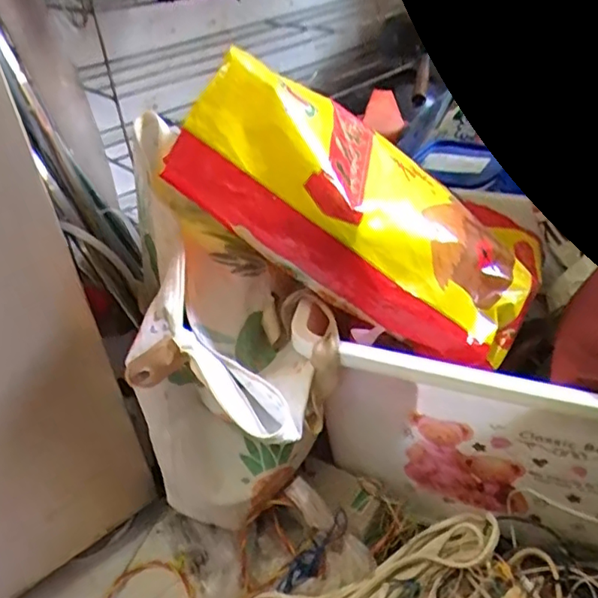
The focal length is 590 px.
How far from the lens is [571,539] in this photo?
612mm

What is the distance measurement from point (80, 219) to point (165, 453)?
1.076ft

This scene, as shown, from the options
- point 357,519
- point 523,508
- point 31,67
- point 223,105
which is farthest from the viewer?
point 31,67

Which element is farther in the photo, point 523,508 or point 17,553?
point 17,553

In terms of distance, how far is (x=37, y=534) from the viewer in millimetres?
740

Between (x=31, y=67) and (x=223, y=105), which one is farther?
(x=31, y=67)

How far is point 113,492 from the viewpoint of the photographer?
787mm

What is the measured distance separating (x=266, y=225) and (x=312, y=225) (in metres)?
0.042

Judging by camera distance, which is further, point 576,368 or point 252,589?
point 252,589

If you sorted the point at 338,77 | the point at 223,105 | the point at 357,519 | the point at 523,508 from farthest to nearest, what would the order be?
the point at 338,77 → the point at 357,519 → the point at 523,508 → the point at 223,105

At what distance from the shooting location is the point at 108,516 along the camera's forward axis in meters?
0.782

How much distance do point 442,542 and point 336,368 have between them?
0.772 feet

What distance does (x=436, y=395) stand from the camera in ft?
2.009

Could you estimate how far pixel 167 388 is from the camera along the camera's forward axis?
24.78 inches

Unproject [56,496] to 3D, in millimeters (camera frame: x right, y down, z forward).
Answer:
(-305, 248, 750)

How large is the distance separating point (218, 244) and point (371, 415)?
0.258m

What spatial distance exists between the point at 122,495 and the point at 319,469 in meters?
0.268

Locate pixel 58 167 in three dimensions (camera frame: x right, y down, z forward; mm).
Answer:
(-307, -167, 759)

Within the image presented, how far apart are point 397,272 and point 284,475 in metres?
0.292

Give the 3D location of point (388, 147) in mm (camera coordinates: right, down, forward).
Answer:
(104, -176, 691)

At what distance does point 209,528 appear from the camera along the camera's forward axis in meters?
0.757

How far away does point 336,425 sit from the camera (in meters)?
0.705

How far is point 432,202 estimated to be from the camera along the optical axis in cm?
65.5
